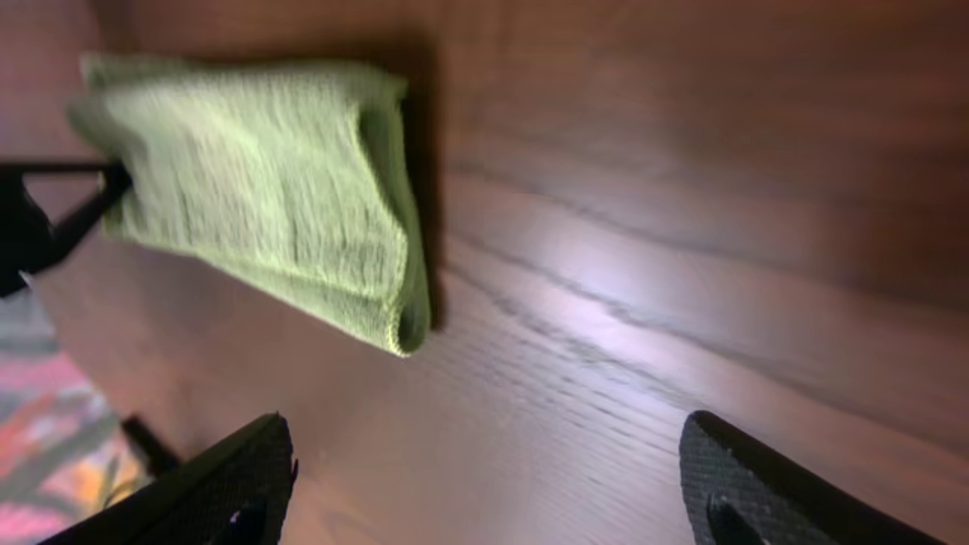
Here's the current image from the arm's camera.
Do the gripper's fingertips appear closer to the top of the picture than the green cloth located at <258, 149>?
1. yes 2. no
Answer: 2
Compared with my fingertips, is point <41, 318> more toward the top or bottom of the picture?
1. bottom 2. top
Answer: 2
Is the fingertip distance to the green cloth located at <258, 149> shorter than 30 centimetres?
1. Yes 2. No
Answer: 1
